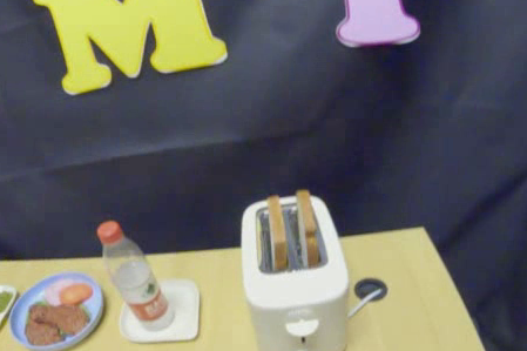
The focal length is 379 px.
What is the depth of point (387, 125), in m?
0.702
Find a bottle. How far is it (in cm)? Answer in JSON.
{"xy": [134, 276], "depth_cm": 50.0}
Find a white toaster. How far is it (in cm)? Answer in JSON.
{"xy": [294, 302], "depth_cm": 39.8}
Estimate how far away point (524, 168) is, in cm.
70.2
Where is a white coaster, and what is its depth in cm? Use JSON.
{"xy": [167, 317], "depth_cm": 57.9}
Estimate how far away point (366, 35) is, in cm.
59.9
